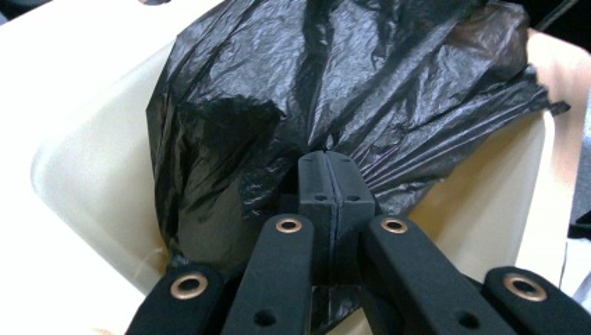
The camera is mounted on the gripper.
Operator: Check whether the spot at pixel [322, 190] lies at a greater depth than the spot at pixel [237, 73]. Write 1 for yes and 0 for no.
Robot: 0
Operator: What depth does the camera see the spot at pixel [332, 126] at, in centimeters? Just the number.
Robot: 12.9
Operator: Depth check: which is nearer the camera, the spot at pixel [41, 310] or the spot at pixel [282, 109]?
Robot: spot at pixel [282, 109]
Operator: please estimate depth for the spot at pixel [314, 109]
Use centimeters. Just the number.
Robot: 13.1
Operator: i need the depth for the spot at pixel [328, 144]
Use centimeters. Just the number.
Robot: 12.8
